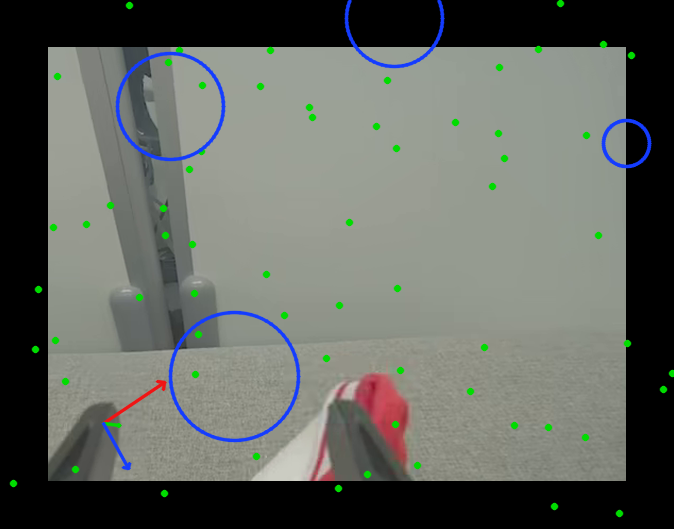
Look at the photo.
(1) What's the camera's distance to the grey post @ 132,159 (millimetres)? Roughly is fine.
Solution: 482 mm
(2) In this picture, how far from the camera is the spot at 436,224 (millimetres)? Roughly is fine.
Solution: 584 mm
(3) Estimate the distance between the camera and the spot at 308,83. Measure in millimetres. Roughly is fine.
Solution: 481 mm
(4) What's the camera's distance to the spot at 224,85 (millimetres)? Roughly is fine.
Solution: 468 mm
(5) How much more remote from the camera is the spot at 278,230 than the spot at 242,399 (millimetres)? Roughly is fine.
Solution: 302 mm
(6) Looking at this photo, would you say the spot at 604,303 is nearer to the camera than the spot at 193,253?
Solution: no
